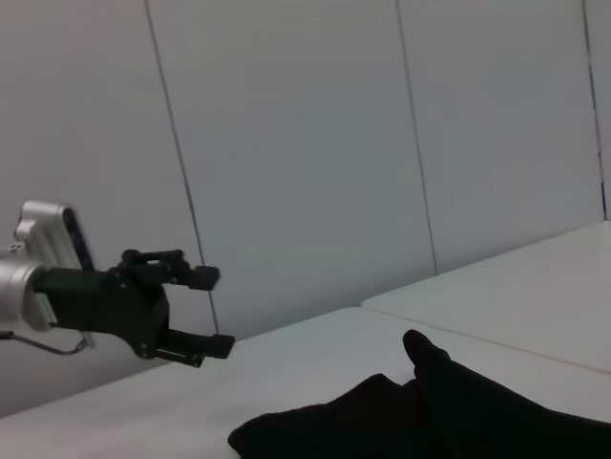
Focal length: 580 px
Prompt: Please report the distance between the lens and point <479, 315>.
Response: Roughly 739 mm.

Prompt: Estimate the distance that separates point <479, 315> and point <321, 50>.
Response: Roughly 462 mm.

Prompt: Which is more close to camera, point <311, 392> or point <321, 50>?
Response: Point <311, 392>.

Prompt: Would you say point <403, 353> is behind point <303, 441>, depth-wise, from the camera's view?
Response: Yes.

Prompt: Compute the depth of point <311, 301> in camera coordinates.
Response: Roughly 927 mm.

